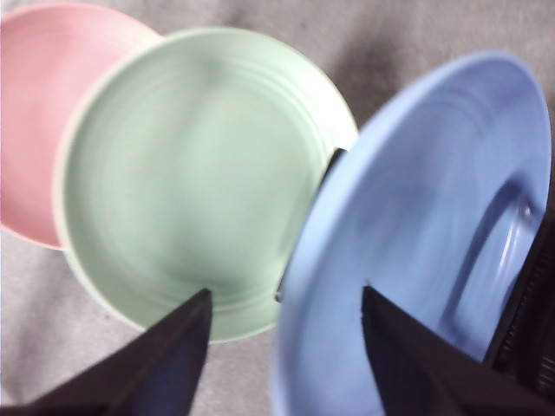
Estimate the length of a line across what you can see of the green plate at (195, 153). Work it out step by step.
True size ~ 19.1 cm
Opposite edges: (129, 322), (256, 34)
Size in pixels = sqrt((256 - 129)**2 + (322 - 34)**2) = 315 px
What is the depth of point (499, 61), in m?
0.137
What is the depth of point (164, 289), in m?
0.264
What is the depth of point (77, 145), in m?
0.216
